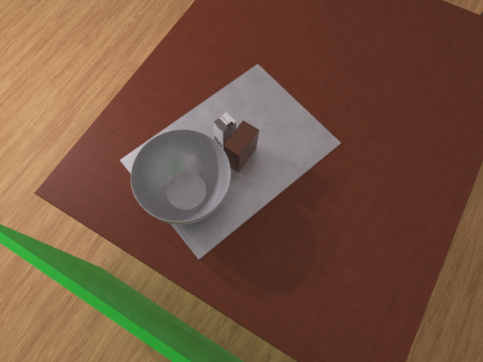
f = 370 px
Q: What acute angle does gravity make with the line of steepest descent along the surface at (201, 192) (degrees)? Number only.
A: 89
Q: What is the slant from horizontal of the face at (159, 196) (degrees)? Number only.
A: 43
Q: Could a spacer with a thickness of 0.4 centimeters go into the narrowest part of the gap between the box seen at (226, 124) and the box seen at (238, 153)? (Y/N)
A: Y
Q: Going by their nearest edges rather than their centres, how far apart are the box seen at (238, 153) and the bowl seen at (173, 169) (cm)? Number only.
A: 1.1
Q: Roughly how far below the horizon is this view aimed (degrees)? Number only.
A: 69
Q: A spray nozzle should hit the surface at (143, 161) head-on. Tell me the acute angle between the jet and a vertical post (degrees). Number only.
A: 76
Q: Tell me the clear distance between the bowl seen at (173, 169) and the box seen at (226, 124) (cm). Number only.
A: 3.5
